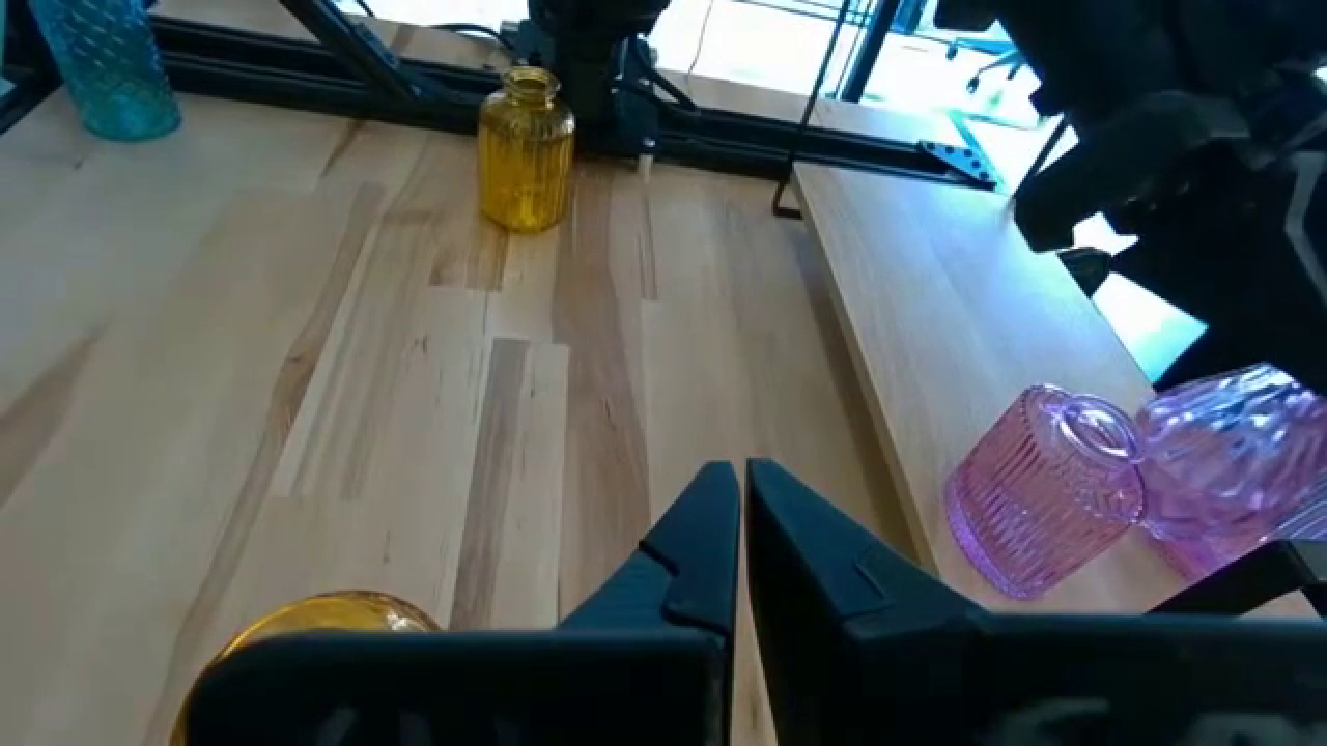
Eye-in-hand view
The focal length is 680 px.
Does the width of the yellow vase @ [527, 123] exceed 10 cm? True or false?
false

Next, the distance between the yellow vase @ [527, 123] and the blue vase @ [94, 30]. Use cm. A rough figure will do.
around 26 cm

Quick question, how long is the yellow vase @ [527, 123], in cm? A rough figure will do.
around 10 cm

